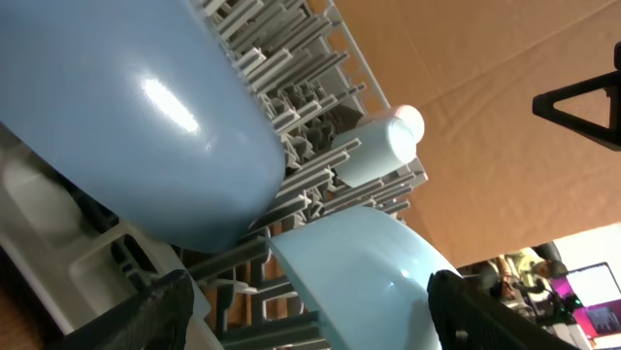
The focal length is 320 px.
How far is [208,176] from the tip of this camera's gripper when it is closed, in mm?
57

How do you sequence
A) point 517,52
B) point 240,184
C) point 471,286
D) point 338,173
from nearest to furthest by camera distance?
point 471,286 → point 240,184 → point 338,173 → point 517,52

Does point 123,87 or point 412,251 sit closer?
point 123,87

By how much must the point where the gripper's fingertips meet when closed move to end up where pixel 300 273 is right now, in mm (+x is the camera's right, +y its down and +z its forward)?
(-3, -2, 8)

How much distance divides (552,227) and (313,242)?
2.577 ft

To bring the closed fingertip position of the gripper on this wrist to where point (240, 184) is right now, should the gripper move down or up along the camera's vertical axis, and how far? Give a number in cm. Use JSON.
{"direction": "up", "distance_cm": 3.0}

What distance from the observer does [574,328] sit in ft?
5.650

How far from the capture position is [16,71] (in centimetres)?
7.7

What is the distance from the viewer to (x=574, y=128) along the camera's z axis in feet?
0.826

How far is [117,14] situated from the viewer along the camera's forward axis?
3.49 inches

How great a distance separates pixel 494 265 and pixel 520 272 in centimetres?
24.4

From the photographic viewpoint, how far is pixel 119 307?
0.068m

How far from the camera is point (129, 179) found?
3.90 inches

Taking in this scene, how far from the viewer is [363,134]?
36.1 centimetres

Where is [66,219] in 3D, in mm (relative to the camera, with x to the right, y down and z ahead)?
(-89, 16, 113)

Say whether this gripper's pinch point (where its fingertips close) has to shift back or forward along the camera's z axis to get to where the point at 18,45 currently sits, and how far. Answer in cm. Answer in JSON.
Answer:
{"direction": "back", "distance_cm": 1.9}

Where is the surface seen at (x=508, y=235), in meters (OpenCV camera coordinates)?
(0.454, 0.139, 0.724)

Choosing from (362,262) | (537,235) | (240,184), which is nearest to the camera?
(362,262)

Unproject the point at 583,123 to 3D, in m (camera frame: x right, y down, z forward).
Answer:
(0.216, -0.041, 0.249)

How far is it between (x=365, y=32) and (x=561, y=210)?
583mm

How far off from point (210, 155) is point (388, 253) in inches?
2.93

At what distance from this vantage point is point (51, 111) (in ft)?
0.269

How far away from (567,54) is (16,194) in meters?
0.810

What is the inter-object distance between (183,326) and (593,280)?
276.9 centimetres

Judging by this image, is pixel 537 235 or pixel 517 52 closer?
pixel 517 52

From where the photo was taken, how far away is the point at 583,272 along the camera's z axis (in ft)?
6.713

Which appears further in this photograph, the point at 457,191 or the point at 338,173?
the point at 457,191
